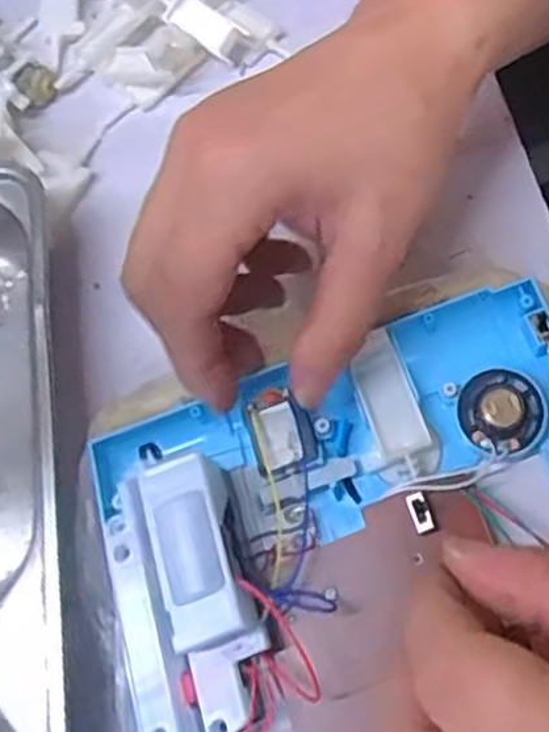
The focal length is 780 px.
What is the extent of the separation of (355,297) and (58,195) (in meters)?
0.178

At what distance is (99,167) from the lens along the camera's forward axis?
1.186ft

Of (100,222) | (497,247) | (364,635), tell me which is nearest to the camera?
(364,635)

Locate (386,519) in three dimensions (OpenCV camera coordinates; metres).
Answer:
(0.037, 0.046, 0.256)

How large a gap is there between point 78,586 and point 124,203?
16.2cm

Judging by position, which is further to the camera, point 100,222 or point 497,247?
point 100,222

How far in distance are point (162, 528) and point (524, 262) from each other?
0.178 m

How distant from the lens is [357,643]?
0.816 ft

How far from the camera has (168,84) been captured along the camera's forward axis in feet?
1.192

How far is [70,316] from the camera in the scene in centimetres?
33.8

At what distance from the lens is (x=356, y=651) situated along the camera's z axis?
0.248 m

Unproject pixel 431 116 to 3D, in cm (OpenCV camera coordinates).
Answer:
(4.6, -7.3, 21.5)

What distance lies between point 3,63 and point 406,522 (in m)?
0.275

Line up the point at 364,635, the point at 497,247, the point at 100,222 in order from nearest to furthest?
1. the point at 364,635
2. the point at 497,247
3. the point at 100,222

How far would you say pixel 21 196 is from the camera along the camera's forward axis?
314mm

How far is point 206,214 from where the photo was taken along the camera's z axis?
211mm

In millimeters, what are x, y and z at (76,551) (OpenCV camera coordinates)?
(-63, 58, 287)

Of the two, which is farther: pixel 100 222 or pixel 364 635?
pixel 100 222

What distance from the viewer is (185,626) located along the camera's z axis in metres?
0.231

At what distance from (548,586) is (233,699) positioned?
0.095 metres

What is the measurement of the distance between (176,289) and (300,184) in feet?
0.147

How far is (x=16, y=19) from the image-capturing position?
0.393m
